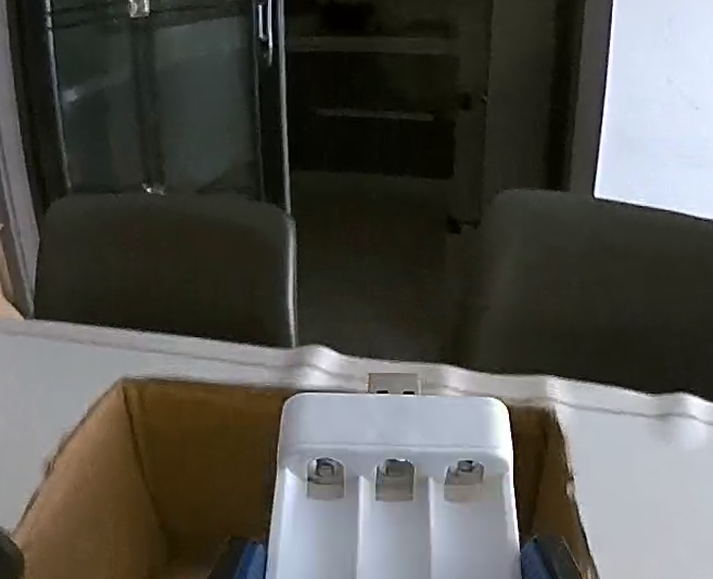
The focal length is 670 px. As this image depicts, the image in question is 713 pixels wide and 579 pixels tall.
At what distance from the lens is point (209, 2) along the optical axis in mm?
1476

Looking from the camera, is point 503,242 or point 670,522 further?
point 503,242

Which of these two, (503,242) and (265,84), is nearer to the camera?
(503,242)

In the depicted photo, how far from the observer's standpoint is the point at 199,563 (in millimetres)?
400

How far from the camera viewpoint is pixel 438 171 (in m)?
3.361

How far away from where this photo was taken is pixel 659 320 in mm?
723

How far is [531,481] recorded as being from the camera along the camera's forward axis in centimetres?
32.9

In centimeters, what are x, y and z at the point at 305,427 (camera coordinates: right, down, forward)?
(-1.0, 2.7, 12.9)

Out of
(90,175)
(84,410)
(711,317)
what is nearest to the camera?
(84,410)

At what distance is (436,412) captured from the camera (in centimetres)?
13.2

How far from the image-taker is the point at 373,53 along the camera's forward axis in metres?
3.189

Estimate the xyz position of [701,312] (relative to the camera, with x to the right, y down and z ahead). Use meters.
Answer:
(0.400, 0.018, 0.707)

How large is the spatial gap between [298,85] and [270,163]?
190.1 cm

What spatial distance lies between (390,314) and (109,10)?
4.255ft

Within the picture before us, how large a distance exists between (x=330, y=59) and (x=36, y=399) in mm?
2952

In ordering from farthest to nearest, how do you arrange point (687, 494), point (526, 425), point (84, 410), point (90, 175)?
1. point (90, 175)
2. point (84, 410)
3. point (687, 494)
4. point (526, 425)

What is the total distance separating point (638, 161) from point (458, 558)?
1.338 meters

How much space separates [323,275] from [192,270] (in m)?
1.759

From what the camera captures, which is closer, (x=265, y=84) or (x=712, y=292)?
(x=712, y=292)

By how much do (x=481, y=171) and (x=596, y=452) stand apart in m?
1.190

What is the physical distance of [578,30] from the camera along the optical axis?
1249 millimetres

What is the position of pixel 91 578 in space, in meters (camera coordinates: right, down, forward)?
(-0.138, 0.143, 0.300)

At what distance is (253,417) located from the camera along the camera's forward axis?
13.41 inches
